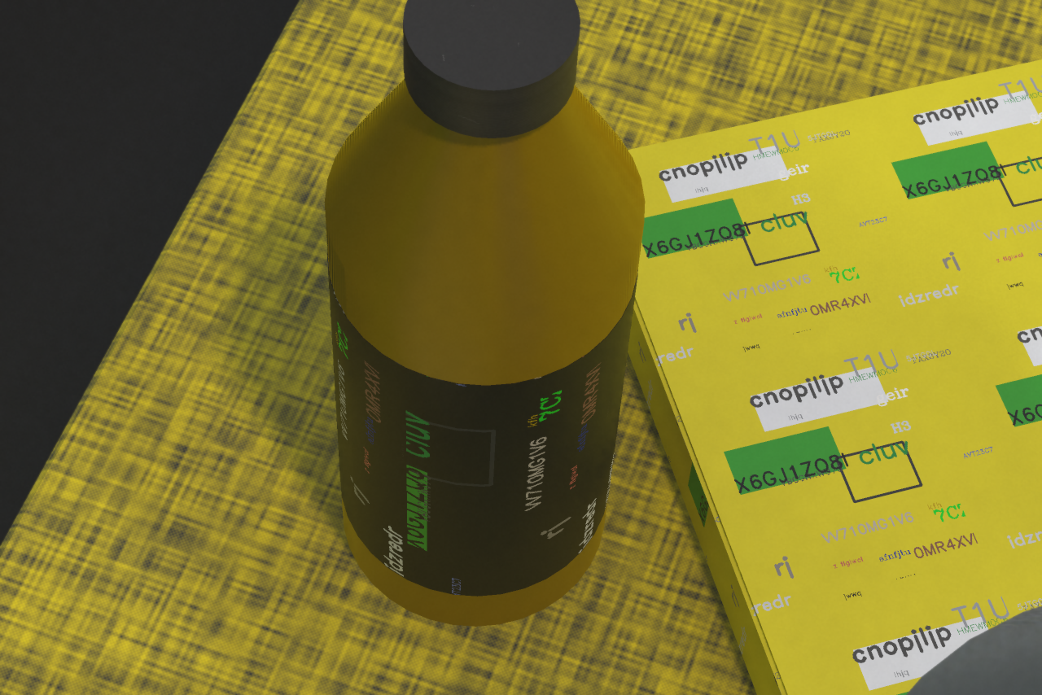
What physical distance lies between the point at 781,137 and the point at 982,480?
103 mm

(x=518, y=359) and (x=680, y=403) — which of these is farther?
(x=680, y=403)

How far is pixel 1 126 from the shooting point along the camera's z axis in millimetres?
1580

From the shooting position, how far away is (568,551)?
1.724 ft

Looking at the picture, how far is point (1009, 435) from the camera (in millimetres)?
547

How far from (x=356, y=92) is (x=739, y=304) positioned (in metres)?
0.12

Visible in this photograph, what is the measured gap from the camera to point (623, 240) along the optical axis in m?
0.45

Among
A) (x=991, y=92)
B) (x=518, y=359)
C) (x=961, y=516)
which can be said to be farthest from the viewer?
(x=991, y=92)

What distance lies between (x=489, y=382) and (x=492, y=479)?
0.04 meters

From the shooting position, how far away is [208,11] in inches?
64.46

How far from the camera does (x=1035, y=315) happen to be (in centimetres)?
56.4

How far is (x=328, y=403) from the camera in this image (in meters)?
0.57

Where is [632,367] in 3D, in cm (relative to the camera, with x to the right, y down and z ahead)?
(2.7, 0.5, 57.7)

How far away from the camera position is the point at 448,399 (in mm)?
458

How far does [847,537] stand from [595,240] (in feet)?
0.41

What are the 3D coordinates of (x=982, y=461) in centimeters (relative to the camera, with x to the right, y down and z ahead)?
(10.3, 2.6, 54.3)
